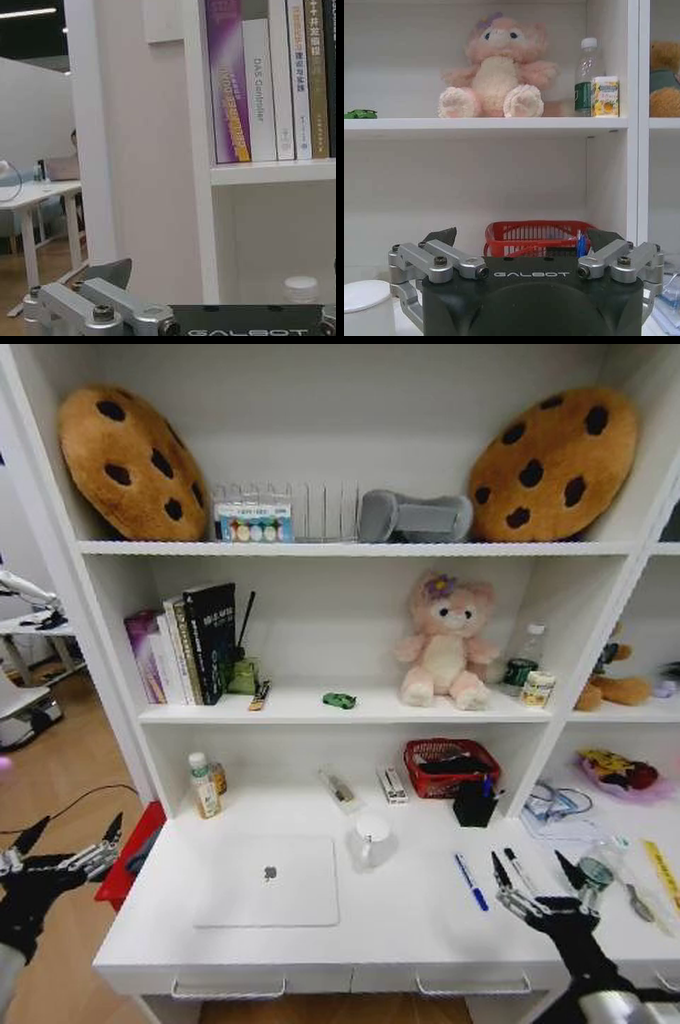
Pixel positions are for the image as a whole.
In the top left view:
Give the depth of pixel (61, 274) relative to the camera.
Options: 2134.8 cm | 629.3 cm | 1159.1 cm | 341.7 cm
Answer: 341.7 cm
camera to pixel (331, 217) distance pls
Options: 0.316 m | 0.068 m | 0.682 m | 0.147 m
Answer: 0.682 m
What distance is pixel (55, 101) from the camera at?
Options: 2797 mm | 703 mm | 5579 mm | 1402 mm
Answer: 5579 mm
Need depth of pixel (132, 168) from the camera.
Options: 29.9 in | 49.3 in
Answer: 29.9 in
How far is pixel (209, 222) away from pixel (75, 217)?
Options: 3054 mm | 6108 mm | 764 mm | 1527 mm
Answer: 3054 mm
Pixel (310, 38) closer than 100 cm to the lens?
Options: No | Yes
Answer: Yes
